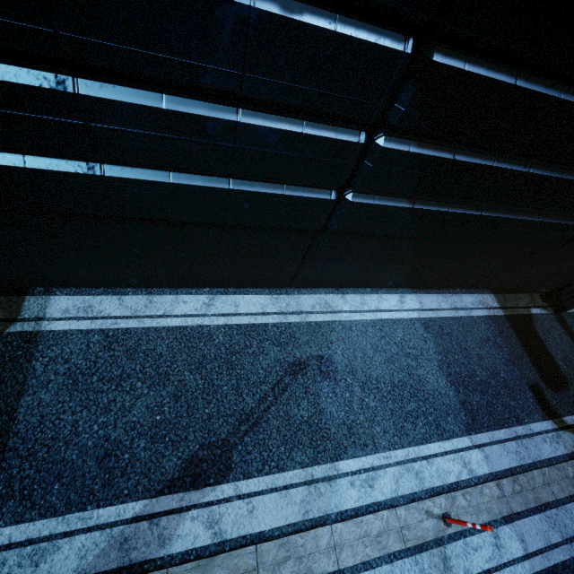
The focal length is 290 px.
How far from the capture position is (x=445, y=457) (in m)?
5.82

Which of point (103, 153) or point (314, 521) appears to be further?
point (314, 521)

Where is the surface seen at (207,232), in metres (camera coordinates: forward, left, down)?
(4.85, 1.34, -0.92)

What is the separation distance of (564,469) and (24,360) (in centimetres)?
1102

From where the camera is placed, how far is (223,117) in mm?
3072

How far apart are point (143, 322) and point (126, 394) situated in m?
1.35

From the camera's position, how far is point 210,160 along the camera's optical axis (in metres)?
3.47

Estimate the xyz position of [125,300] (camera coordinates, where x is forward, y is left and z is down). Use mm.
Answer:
(5789, 3265, 262)

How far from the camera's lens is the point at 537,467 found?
6.25 meters

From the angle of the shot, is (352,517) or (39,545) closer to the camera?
(39,545)

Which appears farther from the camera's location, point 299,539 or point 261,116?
point 299,539

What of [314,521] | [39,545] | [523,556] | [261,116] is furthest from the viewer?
[523,556]

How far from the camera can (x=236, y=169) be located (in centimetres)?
363

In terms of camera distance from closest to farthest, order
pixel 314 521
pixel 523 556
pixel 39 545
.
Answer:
pixel 39 545, pixel 314 521, pixel 523 556

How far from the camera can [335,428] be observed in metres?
5.56

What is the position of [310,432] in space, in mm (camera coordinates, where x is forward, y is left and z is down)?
(5398, -447, 2741)

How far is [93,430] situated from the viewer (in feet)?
15.0

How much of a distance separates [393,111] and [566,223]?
523 cm

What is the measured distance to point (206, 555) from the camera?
418cm

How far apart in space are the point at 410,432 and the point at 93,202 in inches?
270

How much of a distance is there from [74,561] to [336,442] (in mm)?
4154

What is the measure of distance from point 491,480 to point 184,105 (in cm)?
833

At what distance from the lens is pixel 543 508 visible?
5.83m
